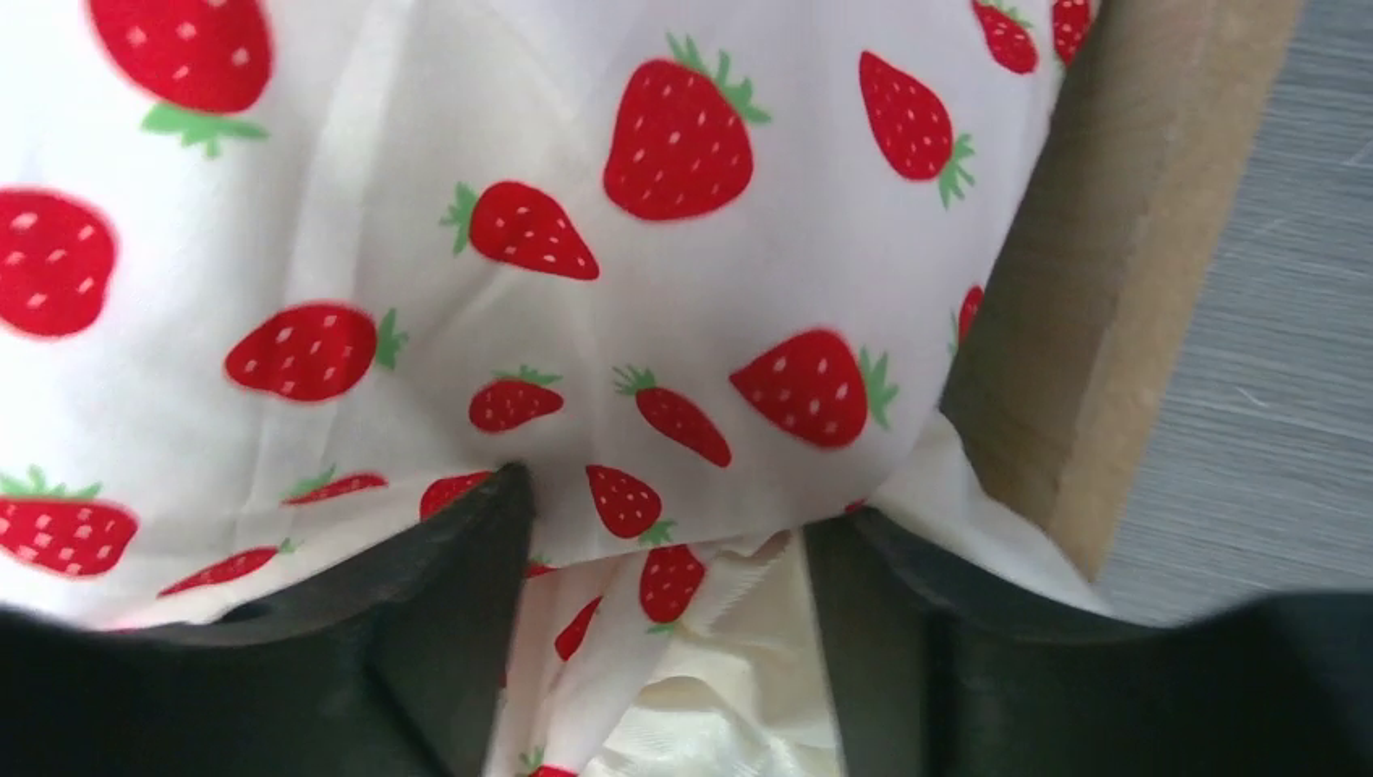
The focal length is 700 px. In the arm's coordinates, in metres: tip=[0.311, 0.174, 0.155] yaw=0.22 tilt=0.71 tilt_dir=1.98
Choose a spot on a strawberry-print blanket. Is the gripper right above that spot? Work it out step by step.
Strawberry-print blanket: pixel (426, 242)
Spot straight below the gripper: (663, 482)
Offset right in the image ~ -0.031 m
Offset up in the image ~ 0.049 m
Image right, in the arm's axes = (cos(yaw), sin(yaw)) = (cos(0.22), sin(0.22)) = (0.976, 0.218)
Image up, in the arm's axes = (-sin(yaw), cos(yaw)) = (-0.218, 0.976)
Move = offset right * image right + offset up * image up = -0.031 * (0.976, 0.218) + 0.049 * (-0.218, 0.976) = (-0.041, 0.041) m
New position = tip + move = (0.311, 0.174) + (-0.041, 0.041) = (0.270, 0.215) m
Distance to move = sqrt((-0.041)**2 + 0.041**2) = 0.058 m
Lined up (within 0.02 m)? 0.058 >= 0.02, so no
